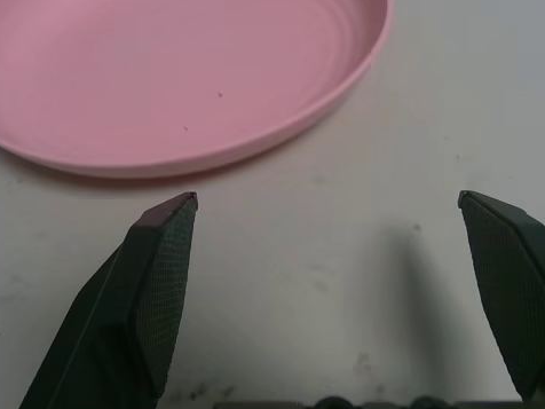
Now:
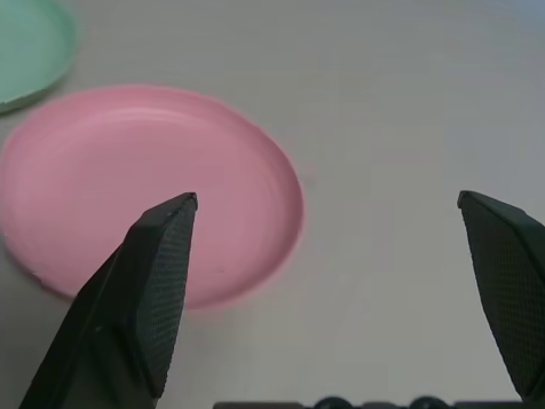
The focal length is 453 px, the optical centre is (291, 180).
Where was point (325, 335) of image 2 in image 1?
[485, 119]
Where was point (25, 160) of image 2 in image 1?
[26, 67]
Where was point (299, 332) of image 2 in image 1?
[449, 127]
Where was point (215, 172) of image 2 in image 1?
[256, 4]
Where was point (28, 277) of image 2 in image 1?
[78, 181]
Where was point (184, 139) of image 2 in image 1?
out of view
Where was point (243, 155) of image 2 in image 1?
out of view
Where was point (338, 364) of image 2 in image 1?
[521, 144]
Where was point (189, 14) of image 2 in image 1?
out of view
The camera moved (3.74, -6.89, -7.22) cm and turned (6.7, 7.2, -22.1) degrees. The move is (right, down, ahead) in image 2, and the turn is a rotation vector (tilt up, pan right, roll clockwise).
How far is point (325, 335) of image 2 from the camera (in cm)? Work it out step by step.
Same point in image 1: (485, 119)
Lens distortion: small
Without the rotation = (485, 119) rotated by (-6.7, -7.2, 22.1) degrees = (420, 236)
Disparity in y = 236 - 335 = -99 px
Pixels from centre = 236 - 180 = 56 px
Depth = (focal length * move down - pixels from centre * move ahead) / disparity = (453 * (-6.89) - 56 * (-7.22)) / (-99) = (-3121.17 - (-404.32)) / (-99) = -2716.85 / (-99) = 27.4 cm
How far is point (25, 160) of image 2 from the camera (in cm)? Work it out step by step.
Same point in image 1: (26, 67)
Lens distortion: small
Without the rotation = (26, 67) rotated by (-6.7, -7.2, 22.1) degrees = (13, 9)
Disparity in y = 9 - 160 = -151 px
Pixels from centre = 9 - 180 = -171 px
Depth = (focal length * move down - pixels from centre * move ahead) / disparity = (453 * (-6.89) - (-171) * (-7.22)) / (-151) = (-3121.17 - 1234.62) / (-151) = -4355.79 / (-151) = 28.8 cm
